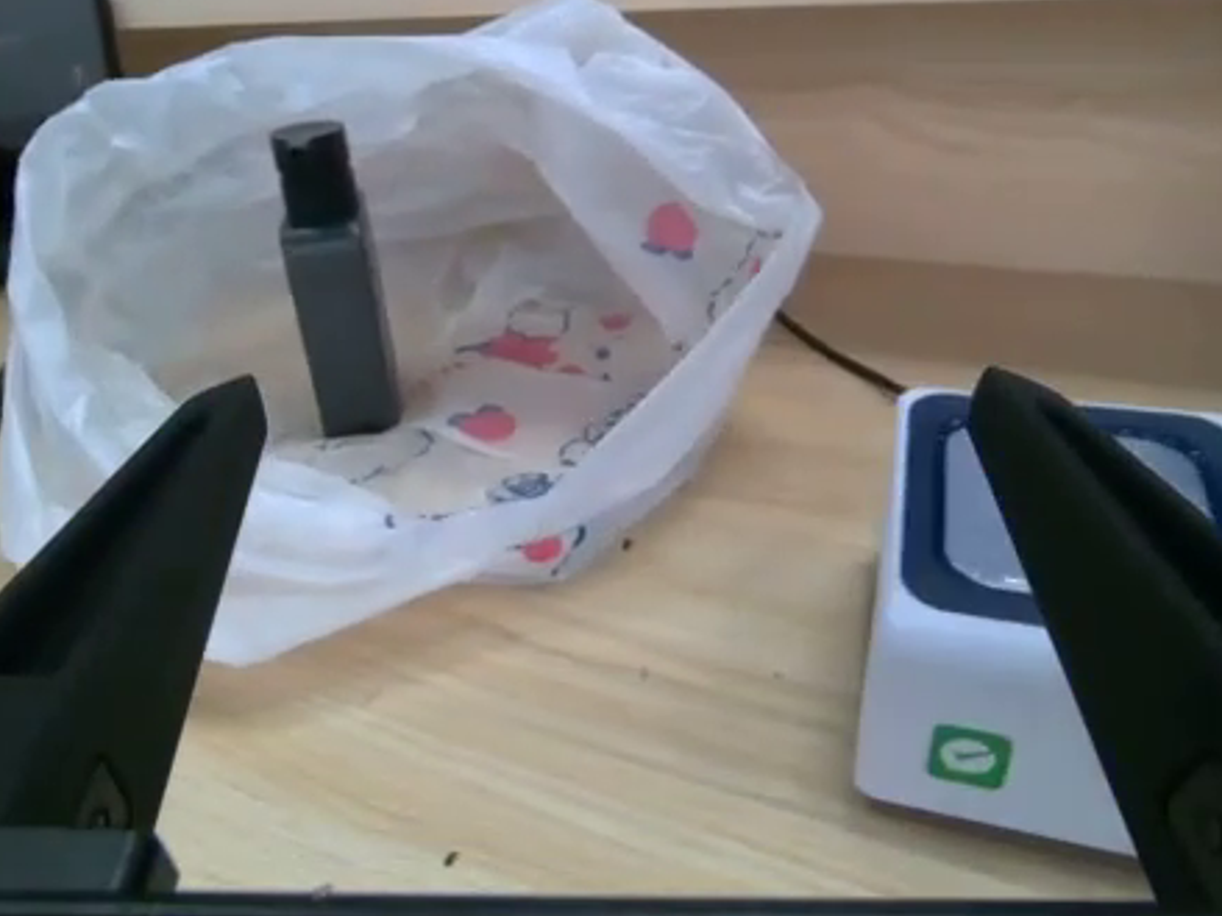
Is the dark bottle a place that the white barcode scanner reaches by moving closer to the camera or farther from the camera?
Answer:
farther
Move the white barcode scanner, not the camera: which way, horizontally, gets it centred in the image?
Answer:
left
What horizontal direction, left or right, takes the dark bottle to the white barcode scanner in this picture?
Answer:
right
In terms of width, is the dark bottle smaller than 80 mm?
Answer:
yes
